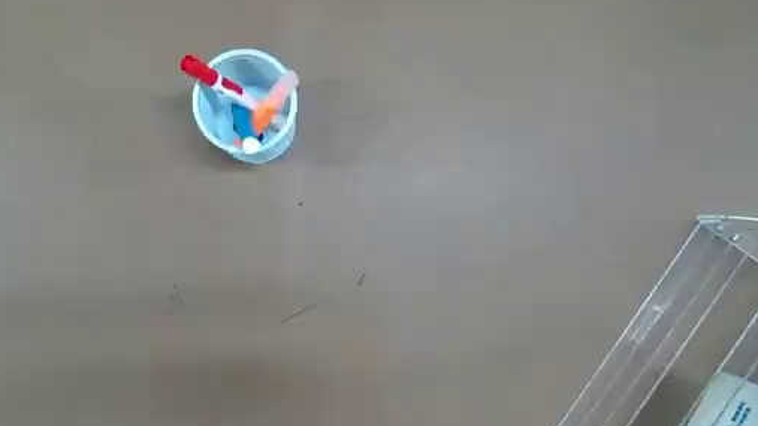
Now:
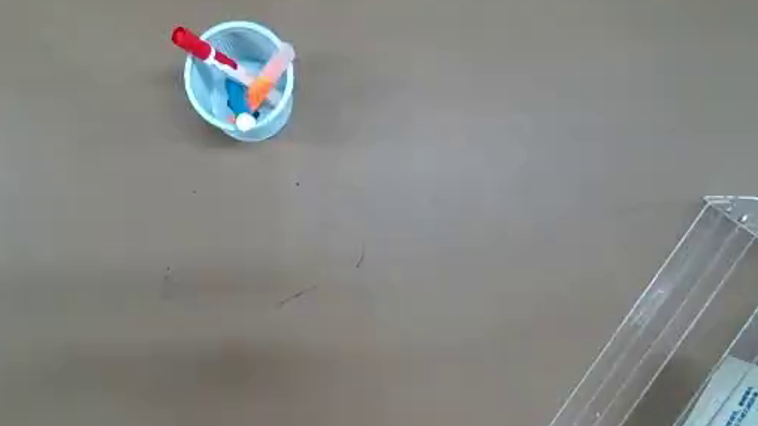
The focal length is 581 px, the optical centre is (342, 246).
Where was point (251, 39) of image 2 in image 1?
[257, 66]
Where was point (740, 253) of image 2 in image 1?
[732, 271]
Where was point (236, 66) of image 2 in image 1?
[242, 91]
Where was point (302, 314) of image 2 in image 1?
[305, 331]
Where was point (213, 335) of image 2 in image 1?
[218, 352]
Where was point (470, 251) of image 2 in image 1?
[469, 270]
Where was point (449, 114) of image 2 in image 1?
[447, 136]
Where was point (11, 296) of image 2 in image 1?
[21, 314]
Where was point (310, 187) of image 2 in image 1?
[313, 207]
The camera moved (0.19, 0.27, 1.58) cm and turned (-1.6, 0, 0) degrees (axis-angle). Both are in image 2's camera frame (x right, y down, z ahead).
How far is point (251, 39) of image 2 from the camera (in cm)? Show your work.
In image 1: (257, 66)
Lens distortion: small
With the camera's turn undone = (257, 66) rotated by (1.6, 0, 0) degrees = (256, 48)
Parallax in y = 48 − 39 = 9 px, too small to triangulate
Depth ≈ 49.8 cm
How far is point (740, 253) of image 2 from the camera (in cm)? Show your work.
In image 1: (732, 271)
Lens distortion: small
With the camera's turn undone = (732, 271) rotated by (1.6, 0, 0) degrees = (732, 255)
Parallax in x = 732 − 740 = -8 px, too small to triangulate
Depth ≈ 59.1 cm
